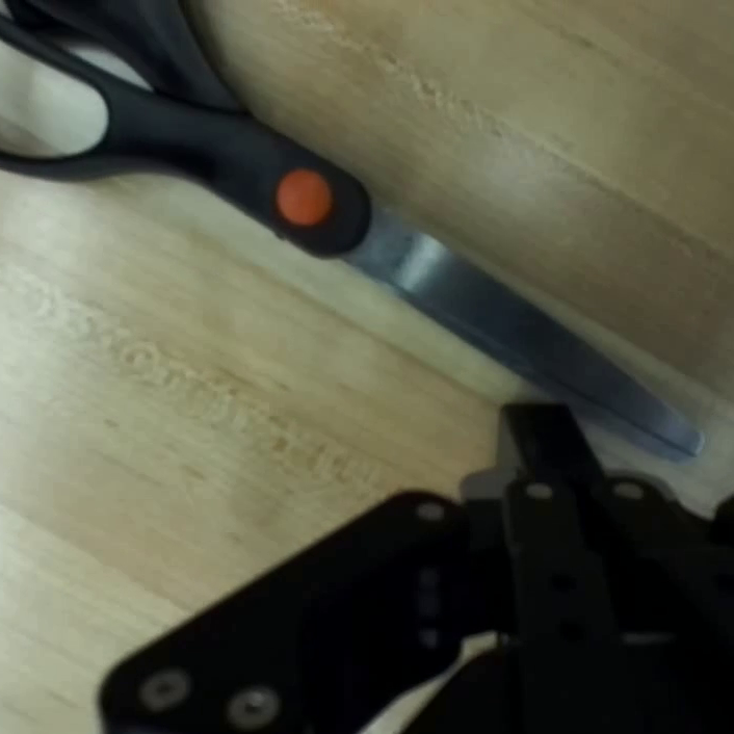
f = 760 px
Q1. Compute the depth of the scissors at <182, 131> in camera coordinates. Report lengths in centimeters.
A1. 15.5 centimeters from the camera.

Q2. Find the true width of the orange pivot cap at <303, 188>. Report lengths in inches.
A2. That'd be about 0.4 inches.

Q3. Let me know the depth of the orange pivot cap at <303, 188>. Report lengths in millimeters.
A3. Its depth is about 153 millimeters.

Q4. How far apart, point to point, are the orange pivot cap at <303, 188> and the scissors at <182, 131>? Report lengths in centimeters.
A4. approx 2.8 centimeters

